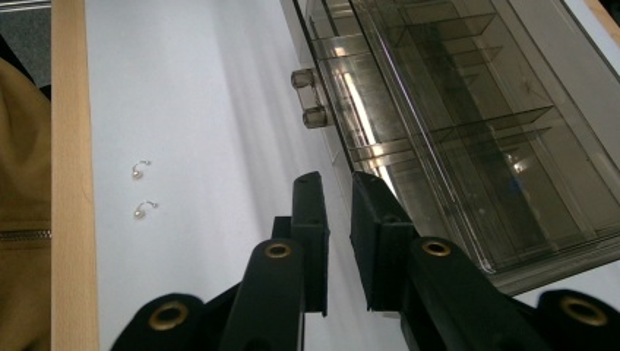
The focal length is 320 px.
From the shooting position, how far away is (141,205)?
0.230 metres

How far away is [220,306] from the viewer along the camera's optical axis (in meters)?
0.062

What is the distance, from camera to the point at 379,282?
0.079m

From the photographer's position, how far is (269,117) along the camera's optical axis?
265 mm

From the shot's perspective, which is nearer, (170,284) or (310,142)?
(170,284)

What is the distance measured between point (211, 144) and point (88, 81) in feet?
0.390

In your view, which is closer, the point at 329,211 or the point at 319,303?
the point at 319,303

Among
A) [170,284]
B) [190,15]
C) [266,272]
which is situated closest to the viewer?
[266,272]

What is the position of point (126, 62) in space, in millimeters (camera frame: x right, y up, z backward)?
(-157, 97, -270)

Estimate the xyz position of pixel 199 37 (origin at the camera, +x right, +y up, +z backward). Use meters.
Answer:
(-0.099, 0.125, -0.286)

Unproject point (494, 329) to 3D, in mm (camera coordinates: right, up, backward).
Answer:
(29, -24, -49)

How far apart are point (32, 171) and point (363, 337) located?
27.8cm

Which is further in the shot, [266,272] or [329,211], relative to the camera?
[329,211]

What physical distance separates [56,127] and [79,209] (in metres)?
0.078

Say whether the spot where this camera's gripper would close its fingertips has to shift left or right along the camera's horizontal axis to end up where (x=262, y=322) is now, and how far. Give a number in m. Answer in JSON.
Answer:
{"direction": "left", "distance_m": 0.016}

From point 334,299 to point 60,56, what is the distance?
318mm

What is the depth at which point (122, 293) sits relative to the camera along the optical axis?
0.208 metres

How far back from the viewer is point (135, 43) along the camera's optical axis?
0.911ft

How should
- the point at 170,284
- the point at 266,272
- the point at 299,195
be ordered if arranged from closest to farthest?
the point at 266,272 → the point at 299,195 → the point at 170,284

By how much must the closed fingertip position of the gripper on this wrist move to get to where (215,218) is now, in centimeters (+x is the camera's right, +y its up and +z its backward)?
(-7.7, -2.5, -11.9)

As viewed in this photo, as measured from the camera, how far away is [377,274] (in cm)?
7.8

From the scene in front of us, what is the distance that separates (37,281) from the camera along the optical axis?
0.744 feet

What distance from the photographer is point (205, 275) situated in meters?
0.217

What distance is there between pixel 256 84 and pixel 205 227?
12.9 centimetres

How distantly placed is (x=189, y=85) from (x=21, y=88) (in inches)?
6.39

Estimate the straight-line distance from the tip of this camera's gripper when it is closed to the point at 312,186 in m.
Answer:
0.018

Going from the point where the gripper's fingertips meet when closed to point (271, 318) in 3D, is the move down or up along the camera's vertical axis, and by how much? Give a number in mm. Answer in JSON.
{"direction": "down", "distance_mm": 17}
